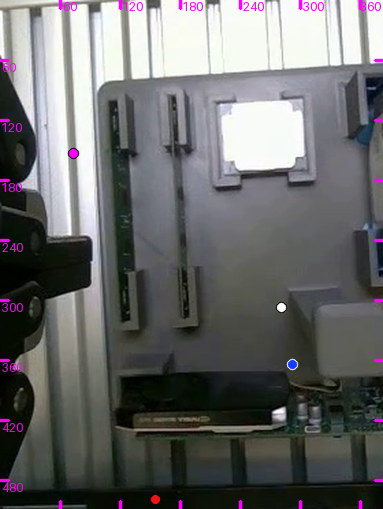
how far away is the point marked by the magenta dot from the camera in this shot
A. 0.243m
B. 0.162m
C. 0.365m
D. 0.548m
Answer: C
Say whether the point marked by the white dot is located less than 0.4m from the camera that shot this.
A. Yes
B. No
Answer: A
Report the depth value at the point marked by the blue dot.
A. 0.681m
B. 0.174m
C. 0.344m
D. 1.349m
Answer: C
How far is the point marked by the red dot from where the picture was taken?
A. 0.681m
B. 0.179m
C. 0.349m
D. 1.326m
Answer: C
